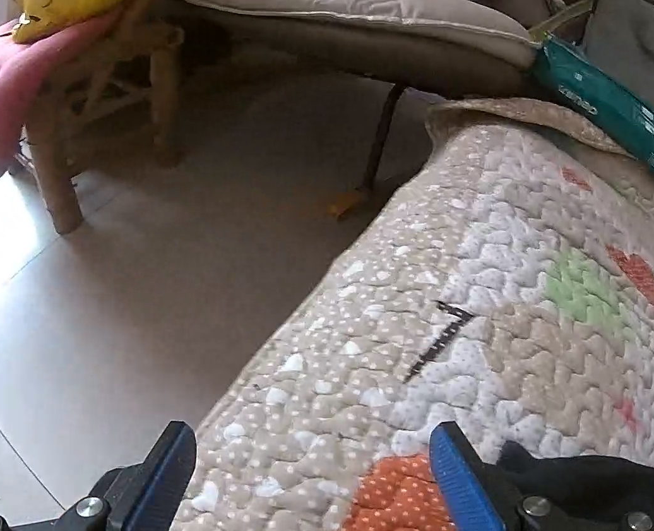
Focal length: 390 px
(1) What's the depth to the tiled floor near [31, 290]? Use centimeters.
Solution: 51.1 centimeters
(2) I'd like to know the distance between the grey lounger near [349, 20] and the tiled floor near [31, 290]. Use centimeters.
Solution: 62.3 centimeters
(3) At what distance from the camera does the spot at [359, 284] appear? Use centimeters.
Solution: 26.0 centimeters
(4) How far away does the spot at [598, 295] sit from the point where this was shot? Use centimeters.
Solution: 25.6 centimeters
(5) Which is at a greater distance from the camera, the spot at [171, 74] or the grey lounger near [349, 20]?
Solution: The spot at [171, 74]
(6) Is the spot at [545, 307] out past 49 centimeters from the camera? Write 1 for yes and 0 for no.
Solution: 0
